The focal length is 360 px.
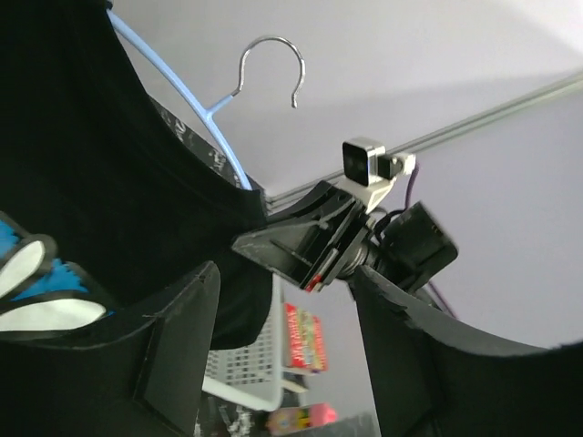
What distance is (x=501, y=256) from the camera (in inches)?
31.67

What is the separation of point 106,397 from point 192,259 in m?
0.249

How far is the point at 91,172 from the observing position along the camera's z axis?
27.2 cm

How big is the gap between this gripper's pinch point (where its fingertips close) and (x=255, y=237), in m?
0.156

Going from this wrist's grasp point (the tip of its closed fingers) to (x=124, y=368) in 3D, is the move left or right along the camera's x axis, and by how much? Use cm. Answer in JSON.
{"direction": "left", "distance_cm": 2.9}

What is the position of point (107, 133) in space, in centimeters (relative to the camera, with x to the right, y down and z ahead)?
(-13.3, -6.3, 25.3)

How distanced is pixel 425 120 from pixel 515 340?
56.5 cm

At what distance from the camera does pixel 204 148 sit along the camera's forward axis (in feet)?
2.782

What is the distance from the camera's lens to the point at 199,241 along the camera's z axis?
0.982 ft

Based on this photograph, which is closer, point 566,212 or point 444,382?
point 444,382

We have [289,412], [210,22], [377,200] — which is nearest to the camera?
[377,200]

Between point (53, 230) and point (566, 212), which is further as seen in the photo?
point (566, 212)

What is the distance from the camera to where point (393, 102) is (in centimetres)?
85.3

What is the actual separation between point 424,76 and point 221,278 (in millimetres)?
704

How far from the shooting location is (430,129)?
97.1cm

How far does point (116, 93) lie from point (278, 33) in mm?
490

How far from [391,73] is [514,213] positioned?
1.402ft

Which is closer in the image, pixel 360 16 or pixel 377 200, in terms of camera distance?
pixel 377 200

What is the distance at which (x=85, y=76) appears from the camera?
0.232 meters

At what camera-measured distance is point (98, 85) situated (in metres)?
0.232

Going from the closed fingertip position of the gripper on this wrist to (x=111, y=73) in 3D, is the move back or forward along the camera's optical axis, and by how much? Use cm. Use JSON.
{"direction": "forward", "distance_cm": 8.0}

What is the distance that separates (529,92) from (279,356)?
0.863m

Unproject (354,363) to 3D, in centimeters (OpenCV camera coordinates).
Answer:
(15.6, 35.8, 89.0)

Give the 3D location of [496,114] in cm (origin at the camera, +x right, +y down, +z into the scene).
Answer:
(51.0, -26.9, 87.9)

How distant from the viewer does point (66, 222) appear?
283 millimetres

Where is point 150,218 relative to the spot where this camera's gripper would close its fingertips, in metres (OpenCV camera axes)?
(-0.115, -0.022, 0.141)

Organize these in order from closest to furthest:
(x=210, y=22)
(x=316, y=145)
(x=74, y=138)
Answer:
(x=74, y=138)
(x=210, y=22)
(x=316, y=145)
